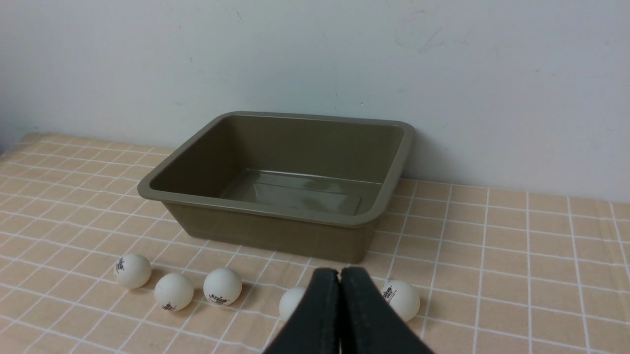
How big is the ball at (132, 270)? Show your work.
True span ≈ 3.9 cm
Edges: (132, 254), (132, 288)
Apparent span = 288 - 254 = 34 px
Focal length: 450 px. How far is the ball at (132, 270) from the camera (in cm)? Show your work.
Distance from the camera = focal length · true span / apparent span = 450 · 3.9 / 34 = 51.6 cm
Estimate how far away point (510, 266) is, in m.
0.493
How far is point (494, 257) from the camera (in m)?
0.506
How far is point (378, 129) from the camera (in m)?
0.617
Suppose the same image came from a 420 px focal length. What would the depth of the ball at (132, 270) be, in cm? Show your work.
Distance from the camera = focal length · true span / apparent span = 420 · 3.9 / 34 = 48.2 cm
